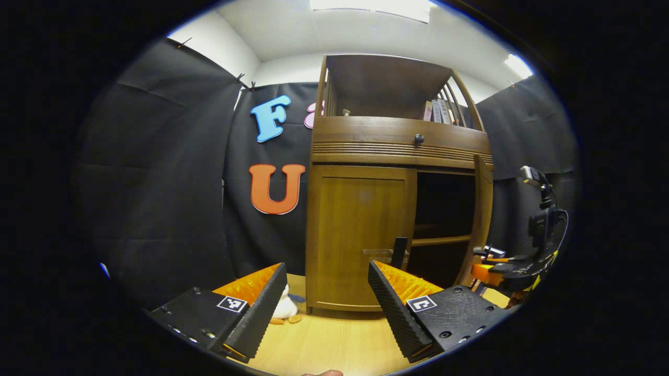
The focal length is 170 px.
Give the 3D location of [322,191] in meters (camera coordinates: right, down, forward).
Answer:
(-0.024, 0.001, 0.399)

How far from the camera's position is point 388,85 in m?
0.608

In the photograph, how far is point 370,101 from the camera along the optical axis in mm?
759

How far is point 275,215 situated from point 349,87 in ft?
2.738

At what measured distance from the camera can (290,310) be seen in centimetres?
39.8

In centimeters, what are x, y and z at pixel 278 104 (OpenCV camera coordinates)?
(-33.9, -61.0, 87.6)

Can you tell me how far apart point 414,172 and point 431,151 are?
8.1 cm

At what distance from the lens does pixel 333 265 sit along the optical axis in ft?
1.315

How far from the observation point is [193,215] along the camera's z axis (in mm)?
563

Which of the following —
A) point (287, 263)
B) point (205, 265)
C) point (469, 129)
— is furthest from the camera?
point (287, 263)

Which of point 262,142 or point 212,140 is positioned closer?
point 212,140

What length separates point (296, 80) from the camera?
1.028 metres

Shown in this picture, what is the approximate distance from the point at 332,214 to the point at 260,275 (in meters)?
0.298

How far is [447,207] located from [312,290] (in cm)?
61.3

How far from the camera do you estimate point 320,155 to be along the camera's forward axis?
0.395m

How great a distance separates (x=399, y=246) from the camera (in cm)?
37.0

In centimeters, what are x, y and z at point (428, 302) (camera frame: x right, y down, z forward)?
(5.1, 6.7, 5.8)

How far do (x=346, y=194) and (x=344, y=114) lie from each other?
64.9 centimetres

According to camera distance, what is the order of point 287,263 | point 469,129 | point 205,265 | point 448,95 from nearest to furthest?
point 469,129
point 448,95
point 205,265
point 287,263

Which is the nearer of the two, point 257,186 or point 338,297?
point 338,297

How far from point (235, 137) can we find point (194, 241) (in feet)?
2.211

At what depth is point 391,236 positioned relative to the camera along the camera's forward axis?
0.382 metres

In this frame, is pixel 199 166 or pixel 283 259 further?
pixel 283 259
